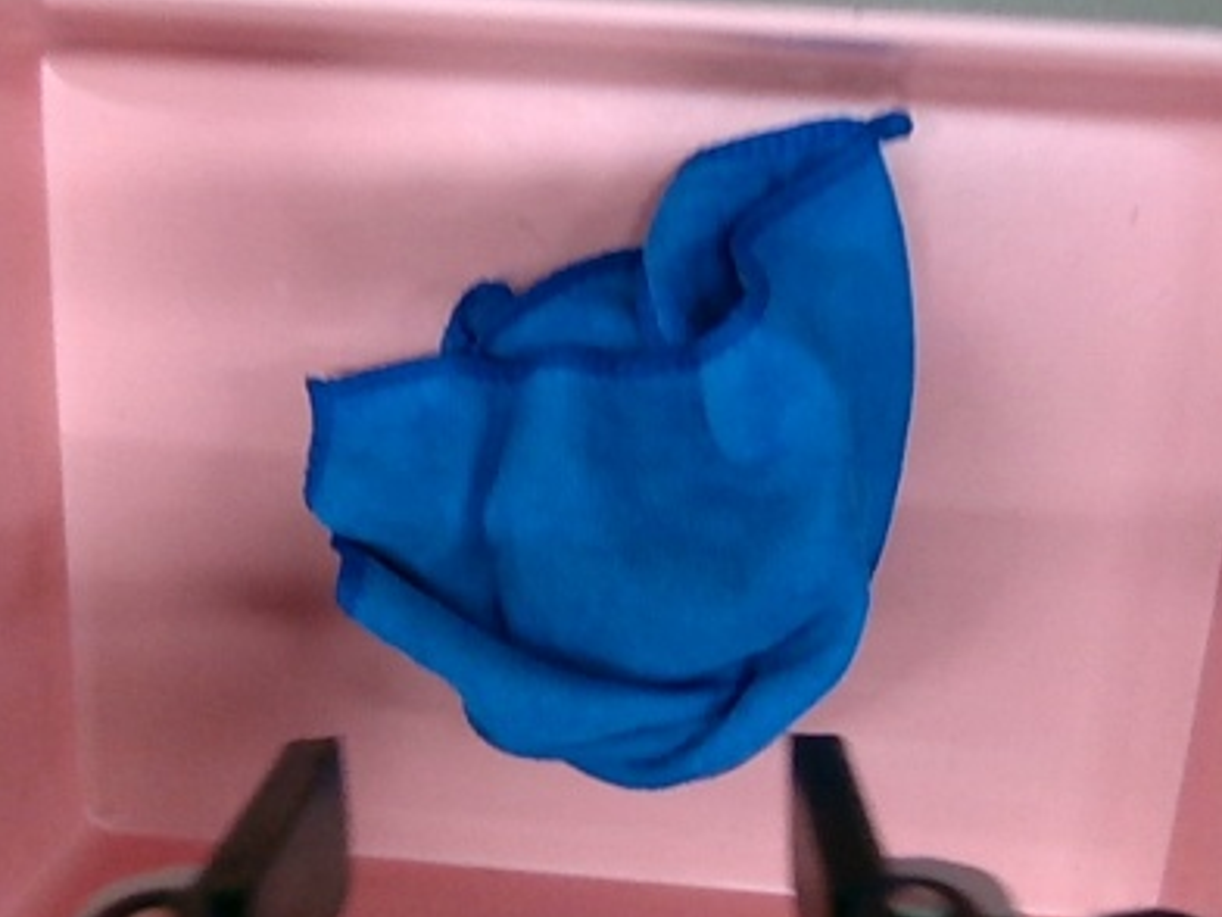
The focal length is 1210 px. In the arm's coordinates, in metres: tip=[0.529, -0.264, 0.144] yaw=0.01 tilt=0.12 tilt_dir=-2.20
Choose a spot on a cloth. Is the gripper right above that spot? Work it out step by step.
Cloth: pixel (612, 509)
Where the gripper would land: (620, 535)
Gap right in the image ≈ -0.002 m
Gap up in the image ≈ 0.005 m
Image right, in the arm's axes = (cos(yaw), sin(yaw)) = (cos(0.01), sin(0.01)) = (1.000, 0.010)
Image up, in the arm's axes = (-sin(yaw), cos(yaw)) = (-0.010, 1.000)
Move = gap right × image right + gap up × image up = -0.002 × (1.000, 0.010) + 0.005 × (-0.010, 1.000) = (-0.002, 0.005) m
Target = tip + move = (0.529, -0.264) + (-0.002, 0.005) = (0.527, -0.259) m
Length of the move = √((-0.002)² + 0.005²) = 0.005 m
Lined up (within 0.02 m)? 0.005 < 0.02, so yes
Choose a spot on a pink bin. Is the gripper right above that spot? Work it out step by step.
Pink bin: pixel (29, 235)
Where the gripper would land: (620, 535)
Gap right in the image ≈ -0.146 m
Gap up in the image ≈ 0.061 m
Image right, in the arm's axes = (cos(yaw), sin(yaw)) = (cos(0.01), sin(0.01)) = (1.000, 0.010)
Image up, in the arm's axes = (-sin(yaw), cos(yaw)) = (-0.010, 1.000)
Move = gap right × image right + gap up × image up = -0.146 × (1.000, 0.010) + 0.061 × (-0.010, 1.000) = (-0.147, 0.060) m
Target = tip + move = (0.529, -0.264) + (-0.147, 0.060) = (0.382, -0.204) m
Length of the move = √((-0.147)² + 0.060²) = 0.159 m
Lined up (within 0.02 m)? 0.159 ≥ 0.02, so no
